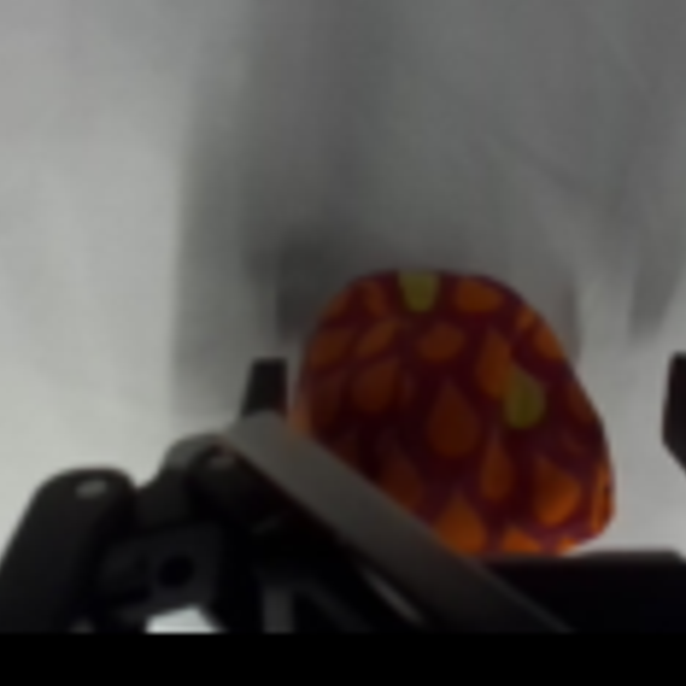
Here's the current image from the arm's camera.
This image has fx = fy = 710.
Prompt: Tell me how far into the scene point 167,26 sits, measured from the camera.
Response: 15.1 cm

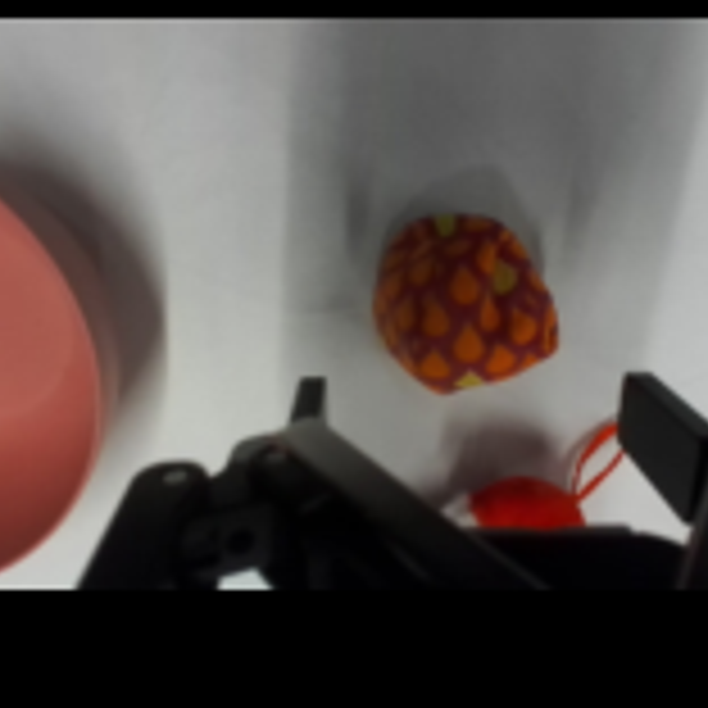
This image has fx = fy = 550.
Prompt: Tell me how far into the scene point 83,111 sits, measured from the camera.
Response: 21.2 cm

